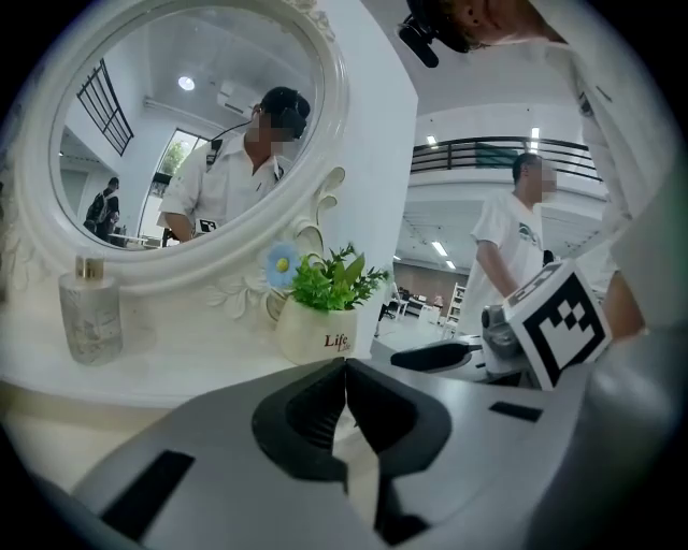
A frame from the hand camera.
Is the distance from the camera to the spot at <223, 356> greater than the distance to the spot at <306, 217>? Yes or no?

no

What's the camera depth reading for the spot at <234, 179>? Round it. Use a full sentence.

The spot at <234, 179> lies at roughly 0.20 m from the camera.

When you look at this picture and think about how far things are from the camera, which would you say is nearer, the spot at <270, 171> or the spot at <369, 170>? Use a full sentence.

Of the spot at <270, 171> and the spot at <369, 170>, nearest the camera position is the spot at <270, 171>.

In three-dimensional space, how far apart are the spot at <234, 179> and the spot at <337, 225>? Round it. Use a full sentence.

The real-world distance between the spot at <234, 179> and the spot at <337, 225> is approximately 0.21 m.

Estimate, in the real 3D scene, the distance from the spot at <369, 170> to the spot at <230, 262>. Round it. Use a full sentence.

The segment joining the spot at <369, 170> and the spot at <230, 262> has a length of 0.41 m.

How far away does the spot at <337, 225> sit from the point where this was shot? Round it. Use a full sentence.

Judging by eye, the spot at <337, 225> is 0.35 m from the camera.

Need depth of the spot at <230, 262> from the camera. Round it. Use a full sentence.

The spot at <230, 262> lies at roughly 0.19 m from the camera.

